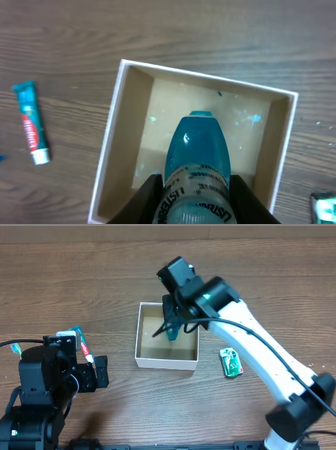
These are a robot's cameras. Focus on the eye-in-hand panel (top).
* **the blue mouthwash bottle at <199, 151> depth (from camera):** 10.8 centimetres
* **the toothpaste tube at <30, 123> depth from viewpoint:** 33.1 centimetres
